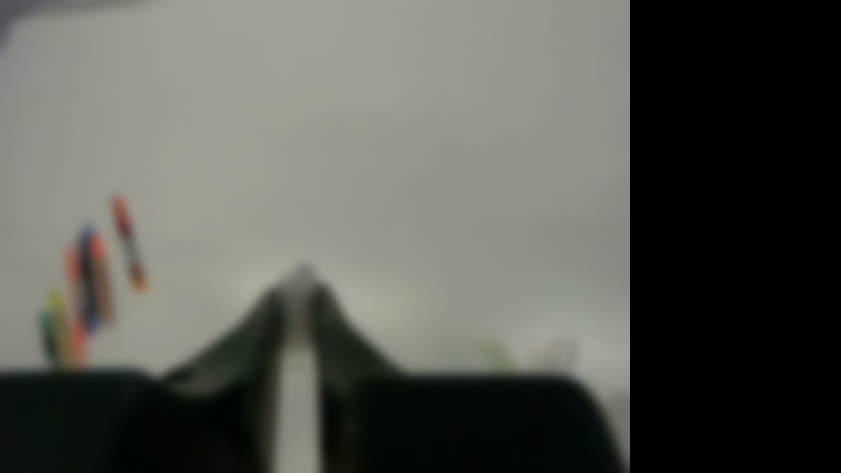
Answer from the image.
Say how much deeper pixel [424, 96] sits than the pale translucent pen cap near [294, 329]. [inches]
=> 8.6 in.
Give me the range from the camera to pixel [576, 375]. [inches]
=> 10.5 in.
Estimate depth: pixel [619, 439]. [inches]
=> 9.8 in.
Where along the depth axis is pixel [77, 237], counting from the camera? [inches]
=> 18.5 in.
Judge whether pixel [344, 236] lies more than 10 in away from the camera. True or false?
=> True.
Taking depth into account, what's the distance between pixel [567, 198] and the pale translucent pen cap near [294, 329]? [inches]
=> 9.9 in.
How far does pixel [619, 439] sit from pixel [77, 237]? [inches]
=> 20.3 in.
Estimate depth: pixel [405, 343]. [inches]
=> 12.3 in.
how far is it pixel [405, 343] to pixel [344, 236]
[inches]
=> 3.9 in.
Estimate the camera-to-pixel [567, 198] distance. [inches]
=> 11.7 in.
